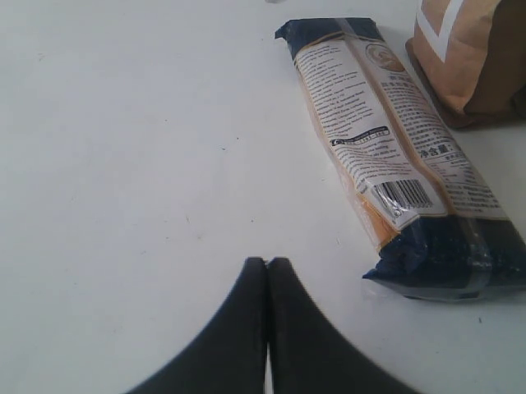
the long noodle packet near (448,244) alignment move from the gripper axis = 3.7 inches right; 1.3 inches down
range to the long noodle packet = 8.2 inches
